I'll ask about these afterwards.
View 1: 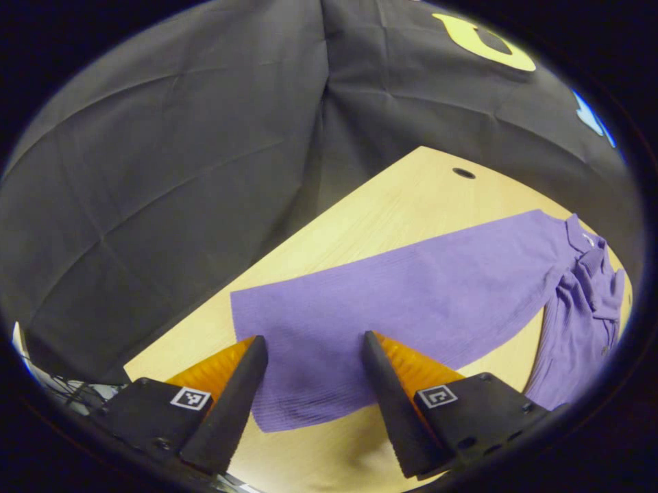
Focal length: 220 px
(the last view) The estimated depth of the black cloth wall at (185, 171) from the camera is 47 cm.
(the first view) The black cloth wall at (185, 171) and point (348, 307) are 57 cm apart.
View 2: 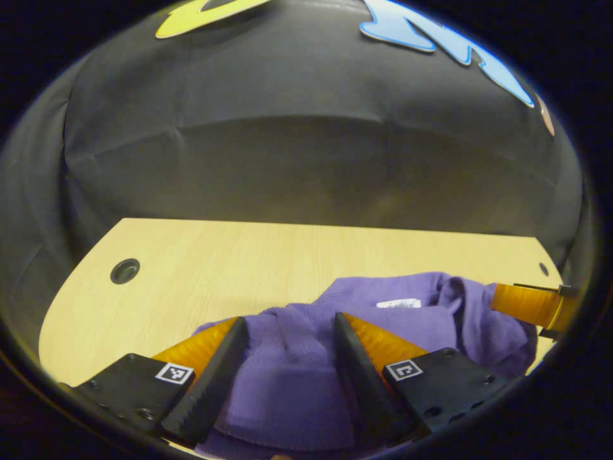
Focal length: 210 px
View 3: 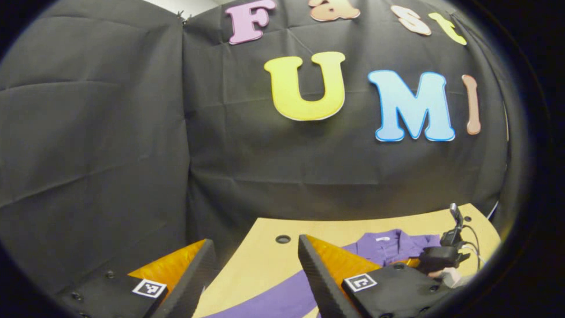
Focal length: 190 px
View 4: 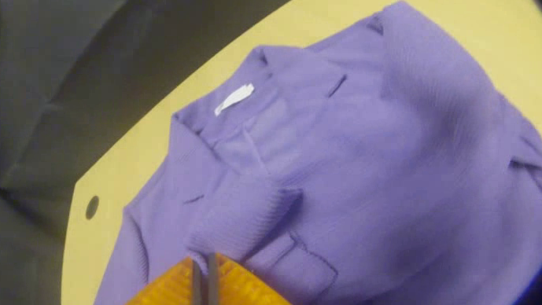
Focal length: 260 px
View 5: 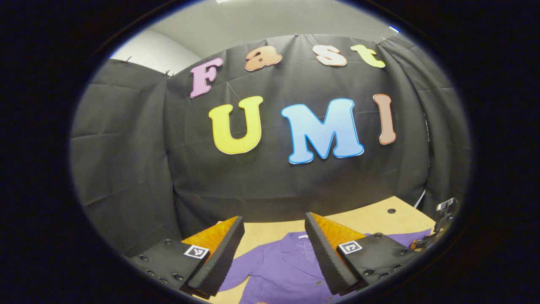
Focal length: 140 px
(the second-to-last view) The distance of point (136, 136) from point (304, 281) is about 42 cm.
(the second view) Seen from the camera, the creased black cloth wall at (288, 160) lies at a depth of 30 cm.
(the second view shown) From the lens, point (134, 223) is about 34 cm away.
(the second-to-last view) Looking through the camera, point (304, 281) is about 13 cm away.
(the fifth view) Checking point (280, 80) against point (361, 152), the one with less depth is point (361, 152).
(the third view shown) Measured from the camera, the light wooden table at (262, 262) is 52 cm away.
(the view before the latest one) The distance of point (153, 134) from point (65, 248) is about 37 cm.
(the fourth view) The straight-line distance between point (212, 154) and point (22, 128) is 51 cm.
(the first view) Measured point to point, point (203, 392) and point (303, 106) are 91 cm apart.
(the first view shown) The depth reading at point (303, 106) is 67 cm.
